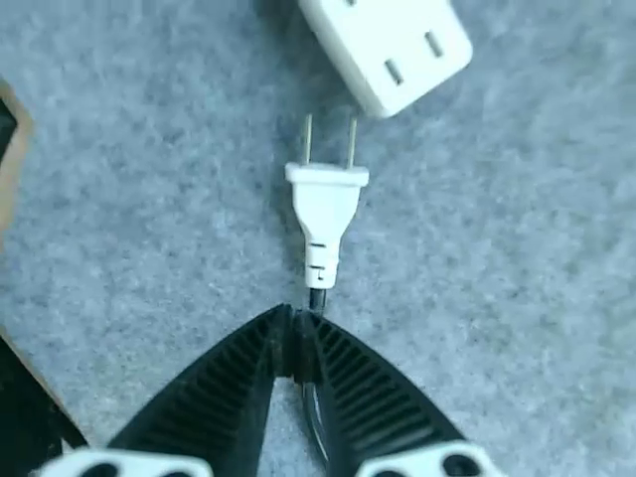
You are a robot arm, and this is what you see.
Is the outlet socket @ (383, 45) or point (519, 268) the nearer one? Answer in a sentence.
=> Of the two, the outlet socket @ (383, 45) and point (519, 268), the one nearest the camera is the outlet socket @ (383, 45).
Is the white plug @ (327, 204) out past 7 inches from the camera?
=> no
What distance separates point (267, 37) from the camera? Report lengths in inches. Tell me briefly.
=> The distance between the lens and point (267, 37) is 5.0 inches.
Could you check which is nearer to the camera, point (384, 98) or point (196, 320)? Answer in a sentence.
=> Point (384, 98) and point (196, 320) differ in depth, and the closer of them is point (384, 98).
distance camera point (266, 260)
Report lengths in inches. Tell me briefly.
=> Point (266, 260) appears at a camera distance of 5.7 inches.
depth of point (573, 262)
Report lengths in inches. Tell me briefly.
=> From the lens, point (573, 262) is about 5.8 inches away.
